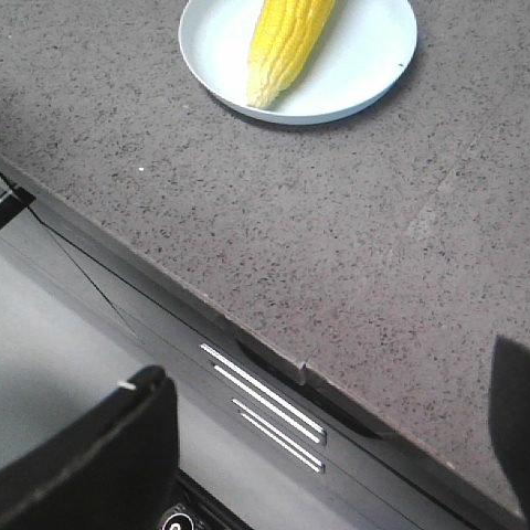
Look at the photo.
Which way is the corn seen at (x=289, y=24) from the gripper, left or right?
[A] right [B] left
[B]
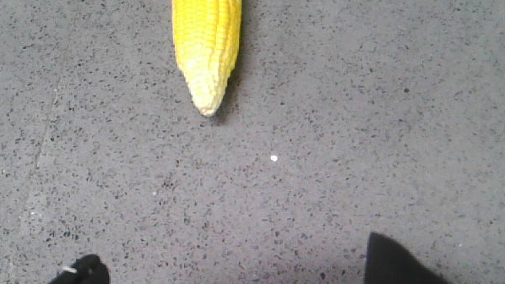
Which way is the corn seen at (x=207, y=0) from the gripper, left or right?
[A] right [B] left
[B]
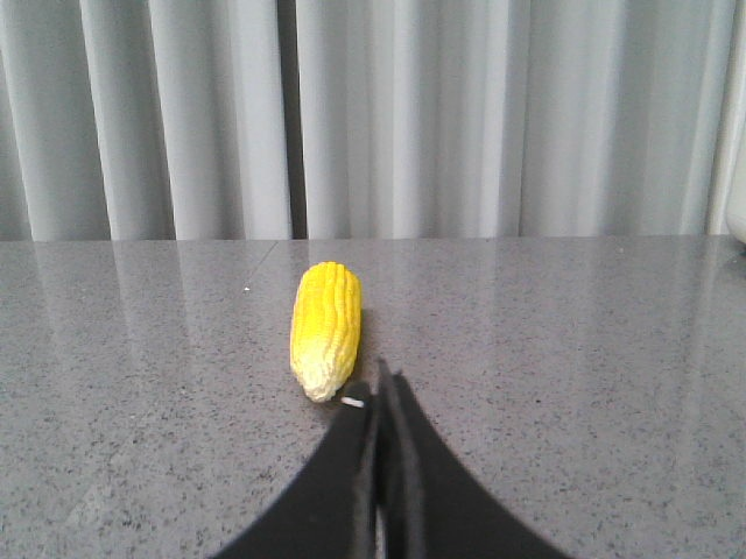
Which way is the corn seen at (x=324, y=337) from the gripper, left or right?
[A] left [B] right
[A]
